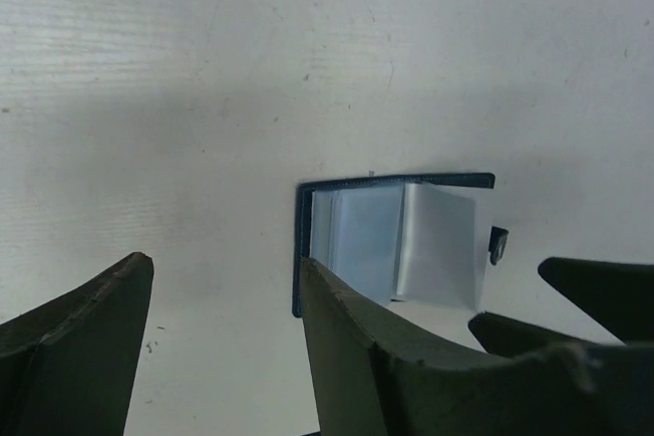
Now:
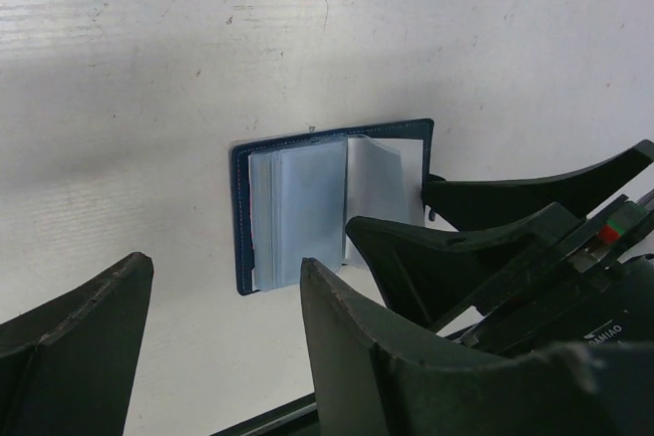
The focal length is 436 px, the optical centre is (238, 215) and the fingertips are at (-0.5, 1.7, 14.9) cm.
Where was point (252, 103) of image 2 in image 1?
[320, 148]
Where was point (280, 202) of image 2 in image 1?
[337, 235]
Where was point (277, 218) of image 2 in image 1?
[333, 249]
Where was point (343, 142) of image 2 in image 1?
[400, 186]
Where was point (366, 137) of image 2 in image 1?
[425, 183]
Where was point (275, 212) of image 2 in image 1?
[332, 244]
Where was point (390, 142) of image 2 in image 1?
[455, 188]
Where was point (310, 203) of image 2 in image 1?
[365, 239]
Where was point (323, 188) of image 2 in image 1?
[378, 226]
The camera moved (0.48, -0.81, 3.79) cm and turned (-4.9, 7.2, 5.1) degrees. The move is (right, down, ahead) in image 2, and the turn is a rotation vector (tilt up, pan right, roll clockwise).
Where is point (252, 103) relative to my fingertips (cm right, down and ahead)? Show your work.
Same point in image 1: (320, 148)
Lens distortion: small
Corrected for the turn = (320, 148) rotated by (4.9, -7.2, -5.1) degrees = (257, 106)
Shift in x = 257 − 252 = 5 px, too small to triangulate
Depth by eye ≈ 26.2 cm
Right of the camera = (x − centre x) × depth / focal length = (252 − 238) × 26.2 / 436 = 0.8 cm
Down from the camera = (y − centre y) × depth / focal length = (103 − 215) × 26.2 / 436 = -6.7 cm
From the fingertips = (right, down, depth) − fingertips = (0.8, -6.7, 26.2) − (-0.5, 1.7, 14.9) = (1.3, -8.4, 11.3) cm
Is that point where the fingertips would close? no
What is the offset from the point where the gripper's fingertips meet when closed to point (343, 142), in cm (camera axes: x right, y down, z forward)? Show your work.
Same point in image 1: (400, 186)
Lens distortion: small
Corrected for the turn = (400, 186) rotated by (4.9, -7.2, -5.1) degrees = (337, 138)
Shift in x = 337 − 343 = -6 px, too small to triangulate
Depth by eye ≈ 28.5 cm
Right of the camera = (x − centre x) × depth / focal length = (343 − 238) × 28.5 / 436 = 6.9 cm
Down from the camera = (y − centre y) × depth / focal length = (142 − 215) × 28.5 / 436 = -4.8 cm
From the fingertips = (right, down, depth) − fingertips = (6.9, -4.8, 28.5) − (-0.5, 1.7, 14.9) = (7.4, -6.5, 13.6) cm
Is that point where the fingertips would close? no
